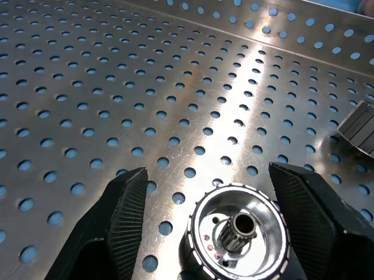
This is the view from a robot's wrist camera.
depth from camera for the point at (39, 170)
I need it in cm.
13.4
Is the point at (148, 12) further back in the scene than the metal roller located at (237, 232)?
Yep.
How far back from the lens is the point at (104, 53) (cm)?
21.4
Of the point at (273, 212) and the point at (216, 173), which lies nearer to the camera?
point at (273, 212)
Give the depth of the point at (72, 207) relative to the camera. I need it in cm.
12.4
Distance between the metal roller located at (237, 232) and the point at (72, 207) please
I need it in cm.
8.8
